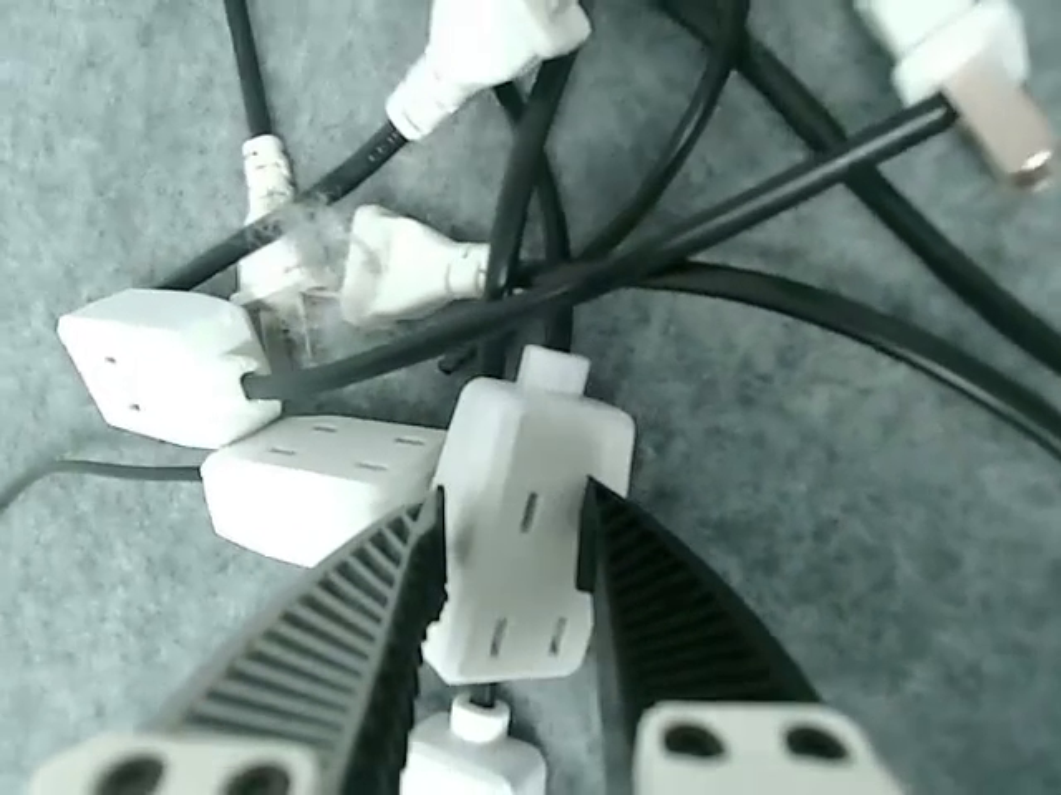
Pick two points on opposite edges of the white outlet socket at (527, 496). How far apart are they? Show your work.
Physical size ≈ 5.5 cm
Edge pixels: (481, 682), (563, 354)
Size in the image = √((563 − 481)² + (682 − 354)²) = 338 px
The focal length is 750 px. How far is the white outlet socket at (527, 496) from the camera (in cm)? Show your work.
Distance = focal length × physical size ÷ size in the image = 750 × 5.5 ÷ 338 = 12.2 cm
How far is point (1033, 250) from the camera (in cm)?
10.6
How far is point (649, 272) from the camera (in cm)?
11.2
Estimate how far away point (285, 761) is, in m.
0.071
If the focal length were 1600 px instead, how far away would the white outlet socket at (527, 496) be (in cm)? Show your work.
Distance = focal length × physical size ÷ size in the image = 1600 × 5.5 ÷ 338 = 26.0 cm
